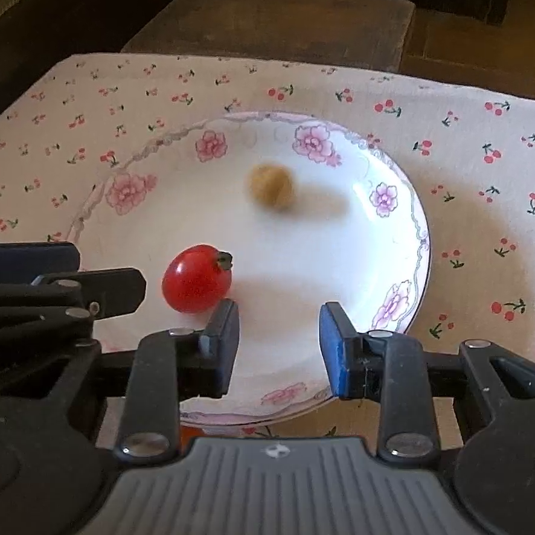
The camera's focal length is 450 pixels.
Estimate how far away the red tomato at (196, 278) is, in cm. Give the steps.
True size: about 3.2 cm
Opposite edges: (196, 245), (196, 313)
Apparent size = 313 - 245 = 68 px
Depth = focal length * true size / apparent size = 450 * 3.2 / 68 = 21.2 cm
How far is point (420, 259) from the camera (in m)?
0.20
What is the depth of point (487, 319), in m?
0.20
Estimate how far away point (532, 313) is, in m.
0.20
